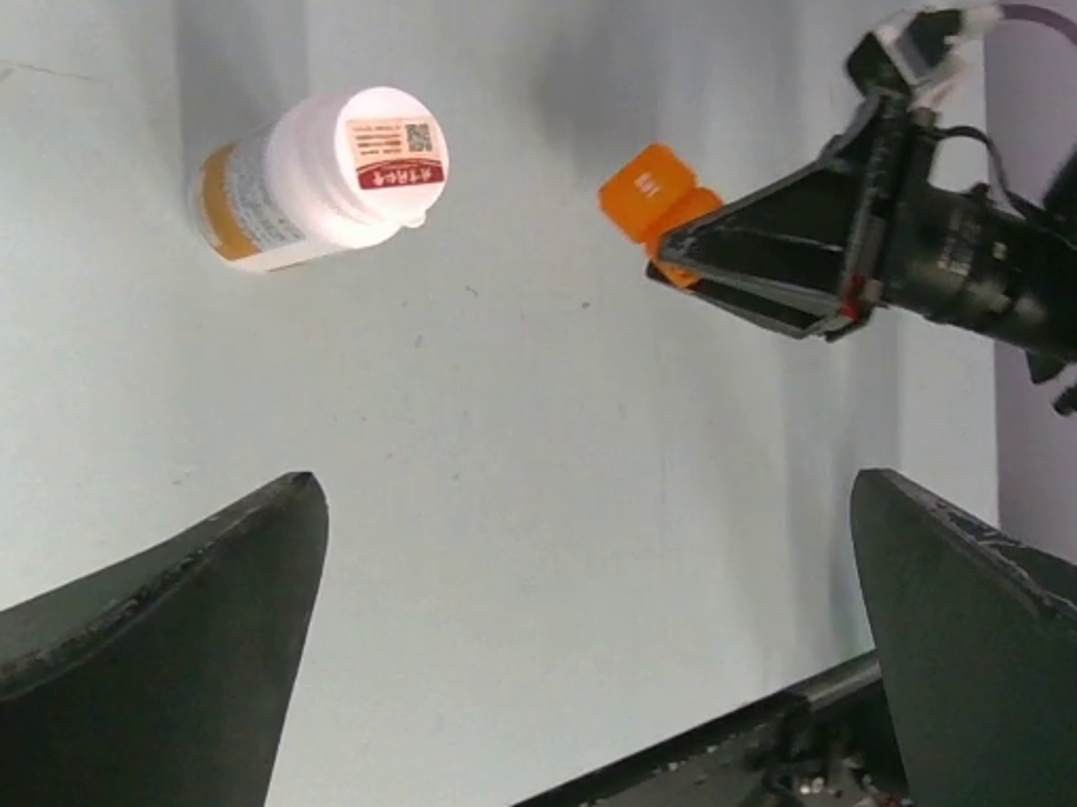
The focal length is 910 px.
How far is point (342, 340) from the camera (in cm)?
37.2
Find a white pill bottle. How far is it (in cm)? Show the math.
Location: (308, 192)
Opposite edges: (300, 104), (336, 252)
Span in pixels = sqrt((336 - 300)^2 + (252 - 104)^2) = 152 px
True span: about 4.5 cm
Depth = focal length * true span / span in pixels = 910 * 4.5 / 152 = 26.9 cm
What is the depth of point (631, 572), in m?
0.484
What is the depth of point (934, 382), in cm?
72.1
